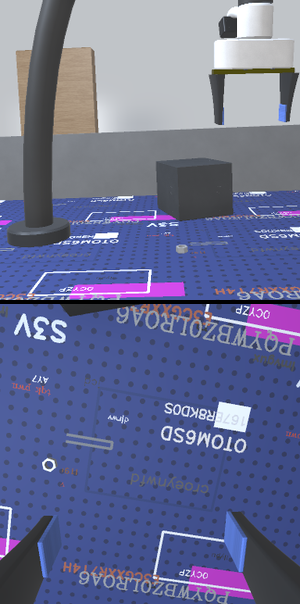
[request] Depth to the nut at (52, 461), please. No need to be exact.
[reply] 0.27 m.
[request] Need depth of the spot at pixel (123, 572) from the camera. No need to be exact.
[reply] 0.30 m.
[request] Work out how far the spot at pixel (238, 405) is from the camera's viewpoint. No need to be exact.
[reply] 0.27 m.
